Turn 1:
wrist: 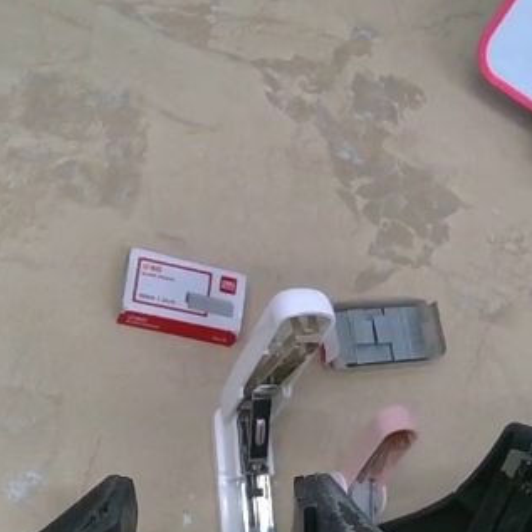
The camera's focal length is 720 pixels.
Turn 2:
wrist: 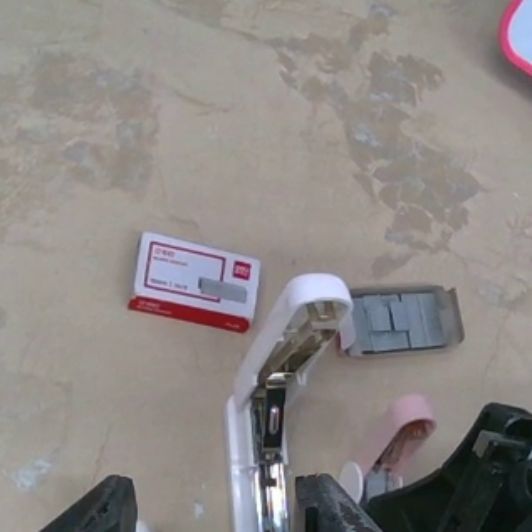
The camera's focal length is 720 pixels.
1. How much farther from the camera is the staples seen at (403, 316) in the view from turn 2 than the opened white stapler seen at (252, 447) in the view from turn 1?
66 mm
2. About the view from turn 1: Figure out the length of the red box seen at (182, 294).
68 mm
